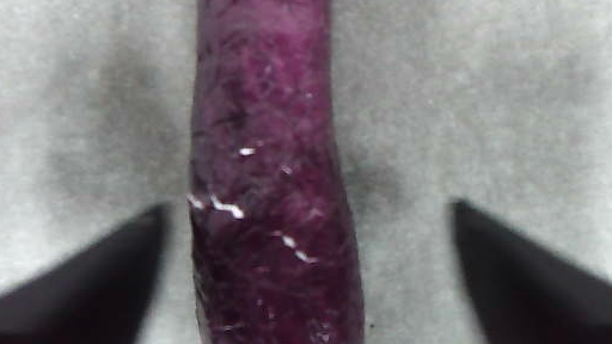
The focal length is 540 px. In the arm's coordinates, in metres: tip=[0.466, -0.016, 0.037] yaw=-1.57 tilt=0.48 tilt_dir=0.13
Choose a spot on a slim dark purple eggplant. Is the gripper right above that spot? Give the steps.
Slim dark purple eggplant: at (280, 303)
Going straight down, the gripper lands at: (308, 217)
Error right in the image: about -0.005 m
Error up in the image: about -0.017 m
Image right, in the arm's axes = (cos(yaw), sin(yaw)) = (cos(-1.57), sin(-1.57)) = (0.001, -1.000)
Image up, in the arm's axes = (-sin(yaw), cos(yaw)) = (1.000, 0.001)
Move = error right * image right + error up * image up = -0.005 * (0.001, -1.000) + (-0.017) * (1.000, 0.001) = (-0.017, 0.005) m
Target = tip + move = (0.466, -0.016) + (-0.017, 0.005) = (0.449, -0.011) m
Length of the move = sqrt((-0.017)^2 + 0.005^2) = 0.018 m
Lined up (within 0.02 m)? 0.018 < 0.02, so yes
